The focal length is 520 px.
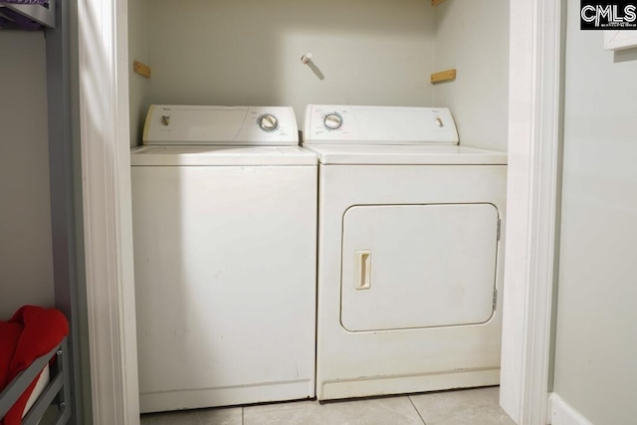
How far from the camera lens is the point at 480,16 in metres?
2.03

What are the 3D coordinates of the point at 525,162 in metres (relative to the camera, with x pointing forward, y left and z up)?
(1.57, -0.63, 0.15)

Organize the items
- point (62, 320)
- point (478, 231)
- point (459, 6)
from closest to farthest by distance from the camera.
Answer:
point (62, 320)
point (478, 231)
point (459, 6)

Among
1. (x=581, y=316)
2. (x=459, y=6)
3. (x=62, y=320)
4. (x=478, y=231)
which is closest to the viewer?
(x=62, y=320)

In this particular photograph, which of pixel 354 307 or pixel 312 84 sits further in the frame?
pixel 312 84

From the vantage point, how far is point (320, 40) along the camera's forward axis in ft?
7.79

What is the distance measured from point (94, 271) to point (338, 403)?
0.93 m

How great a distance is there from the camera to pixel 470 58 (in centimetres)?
210

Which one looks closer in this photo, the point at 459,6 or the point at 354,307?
the point at 354,307

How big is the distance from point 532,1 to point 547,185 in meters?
0.53

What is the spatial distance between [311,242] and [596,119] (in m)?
0.89

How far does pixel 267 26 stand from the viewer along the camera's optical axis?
2.32 meters

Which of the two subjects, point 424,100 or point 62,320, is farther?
point 424,100

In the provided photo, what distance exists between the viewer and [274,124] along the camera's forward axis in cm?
215

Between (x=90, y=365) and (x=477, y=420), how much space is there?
119cm

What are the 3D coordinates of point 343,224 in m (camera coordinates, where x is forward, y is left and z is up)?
(1.67, -0.08, -0.04)

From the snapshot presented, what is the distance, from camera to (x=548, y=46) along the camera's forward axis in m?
1.48

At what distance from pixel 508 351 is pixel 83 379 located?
4.24ft

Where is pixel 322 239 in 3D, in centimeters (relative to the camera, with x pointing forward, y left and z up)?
(167, -1, -9)

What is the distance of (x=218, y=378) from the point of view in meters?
1.70

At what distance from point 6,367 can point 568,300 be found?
57.1 inches

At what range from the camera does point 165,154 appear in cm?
159

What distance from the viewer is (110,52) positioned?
1293 millimetres
